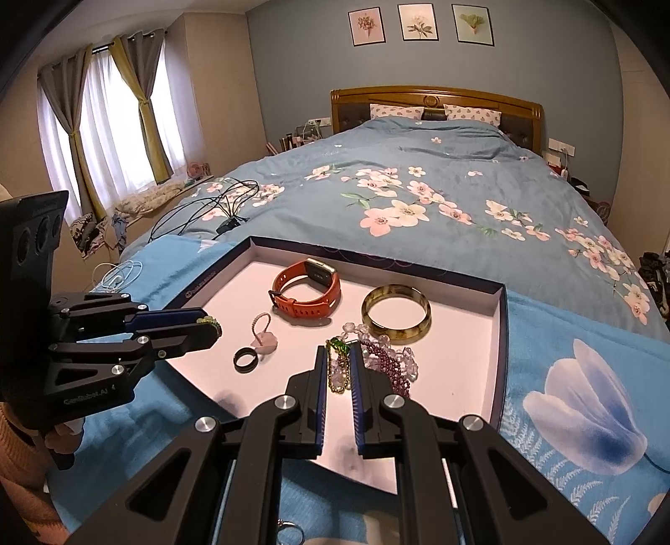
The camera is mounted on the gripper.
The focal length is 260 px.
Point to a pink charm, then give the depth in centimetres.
(266, 336), 21.2 centimetres
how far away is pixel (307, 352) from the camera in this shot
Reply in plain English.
20.8 centimetres or so.
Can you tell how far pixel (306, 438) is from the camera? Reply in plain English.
It's roughly 6.9 centimetres from the lens.
